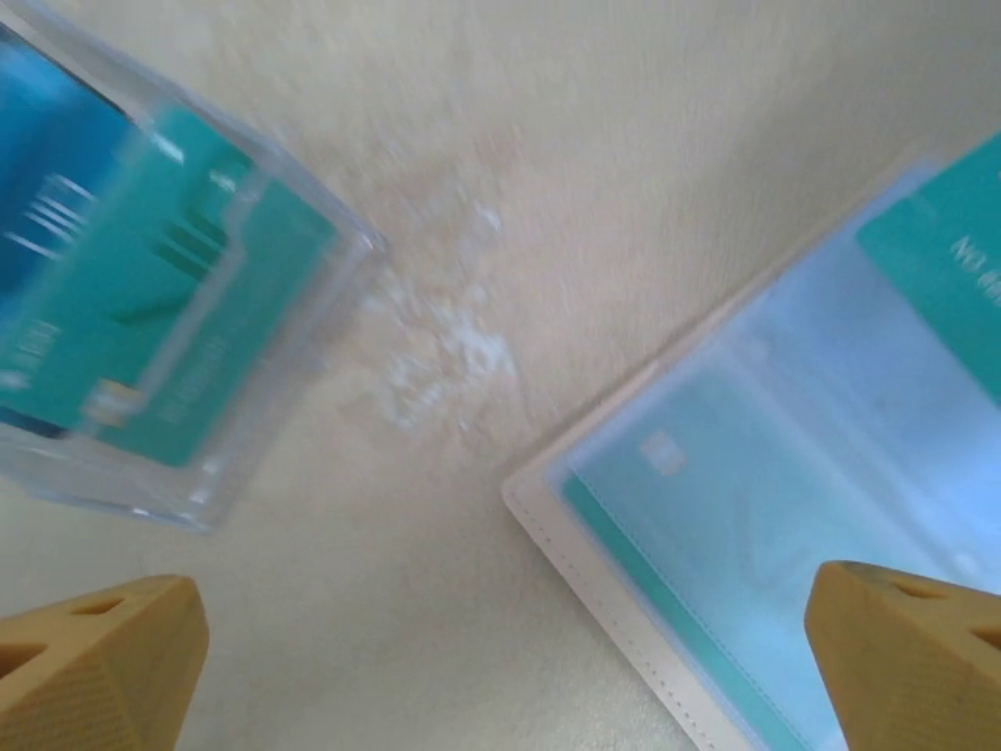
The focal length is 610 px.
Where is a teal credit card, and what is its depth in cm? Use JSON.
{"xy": [158, 313], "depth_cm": 16.2}
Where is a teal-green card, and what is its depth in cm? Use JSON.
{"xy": [936, 243], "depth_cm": 11.1}
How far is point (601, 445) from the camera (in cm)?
17.0
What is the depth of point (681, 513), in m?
0.162
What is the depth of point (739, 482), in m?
0.162
